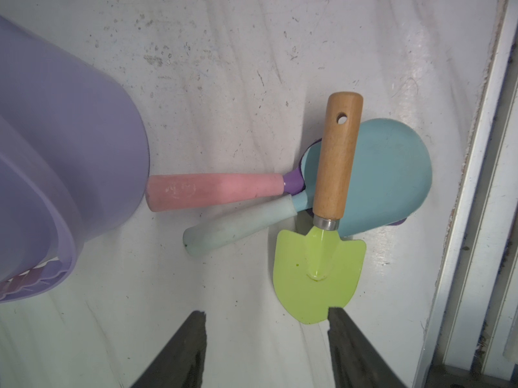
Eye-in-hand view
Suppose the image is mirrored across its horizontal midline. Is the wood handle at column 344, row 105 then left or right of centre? Right.
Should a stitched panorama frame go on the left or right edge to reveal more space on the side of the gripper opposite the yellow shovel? Left.
